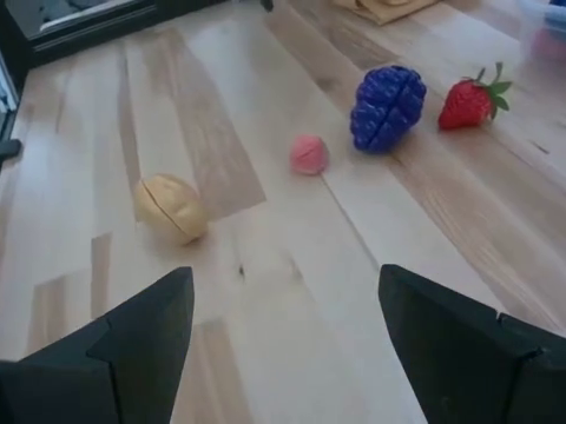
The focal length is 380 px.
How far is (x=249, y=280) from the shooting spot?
236mm

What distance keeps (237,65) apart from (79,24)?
0.30m

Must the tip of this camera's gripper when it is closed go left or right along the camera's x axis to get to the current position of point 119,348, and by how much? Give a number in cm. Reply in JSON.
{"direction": "left", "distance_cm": 2.8}

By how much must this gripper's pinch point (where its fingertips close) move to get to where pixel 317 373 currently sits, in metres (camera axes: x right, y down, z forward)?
(0.016, 0.063, 0.085)

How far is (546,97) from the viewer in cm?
30.3

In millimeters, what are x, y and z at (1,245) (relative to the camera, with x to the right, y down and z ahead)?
(-228, 27, 290)

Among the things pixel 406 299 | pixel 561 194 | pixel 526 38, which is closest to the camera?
pixel 406 299

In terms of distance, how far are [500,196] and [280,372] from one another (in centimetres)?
17.4

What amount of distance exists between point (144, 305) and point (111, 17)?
0.60 metres

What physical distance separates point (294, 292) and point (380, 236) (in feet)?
0.21

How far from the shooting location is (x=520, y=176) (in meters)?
0.26

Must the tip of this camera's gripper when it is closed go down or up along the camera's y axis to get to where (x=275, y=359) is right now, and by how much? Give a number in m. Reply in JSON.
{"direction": "down", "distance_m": 0.059}

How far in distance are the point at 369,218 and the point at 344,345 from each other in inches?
3.42

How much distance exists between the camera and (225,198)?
0.935ft

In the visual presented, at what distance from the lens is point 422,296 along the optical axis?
8.6 cm

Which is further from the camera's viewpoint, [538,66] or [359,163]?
[538,66]

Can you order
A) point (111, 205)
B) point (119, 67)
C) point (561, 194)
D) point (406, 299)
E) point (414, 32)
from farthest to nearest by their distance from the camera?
point (119, 67), point (414, 32), point (111, 205), point (561, 194), point (406, 299)

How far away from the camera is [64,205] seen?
1.015 ft

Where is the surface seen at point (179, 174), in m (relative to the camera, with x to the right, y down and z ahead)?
(-0.086, -0.031, 0.312)

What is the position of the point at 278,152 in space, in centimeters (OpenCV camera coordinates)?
(-0.4, -4.8, 31.0)

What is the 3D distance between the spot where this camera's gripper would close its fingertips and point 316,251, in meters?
0.14

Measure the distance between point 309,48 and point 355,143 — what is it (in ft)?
0.59

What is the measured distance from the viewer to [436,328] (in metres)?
0.08

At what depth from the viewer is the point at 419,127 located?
304mm

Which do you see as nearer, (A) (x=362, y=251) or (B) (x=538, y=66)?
(A) (x=362, y=251)

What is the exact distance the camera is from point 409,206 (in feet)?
0.83

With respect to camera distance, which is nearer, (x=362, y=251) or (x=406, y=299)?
(x=406, y=299)
